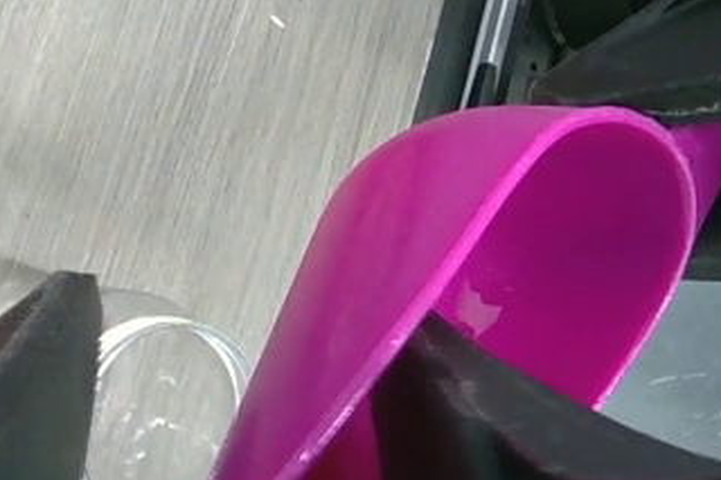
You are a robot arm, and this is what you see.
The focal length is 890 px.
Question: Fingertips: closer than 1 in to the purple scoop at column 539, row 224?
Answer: no

